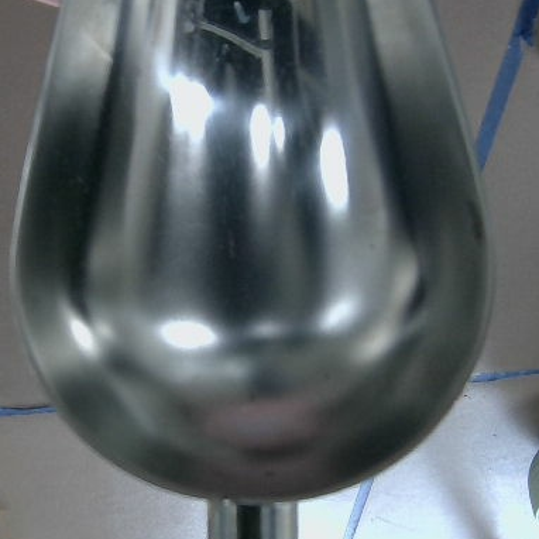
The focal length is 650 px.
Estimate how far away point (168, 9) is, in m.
0.09
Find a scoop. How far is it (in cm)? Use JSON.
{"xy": [253, 254], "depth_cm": 8.9}
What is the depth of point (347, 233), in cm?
9.1
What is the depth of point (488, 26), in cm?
31.1
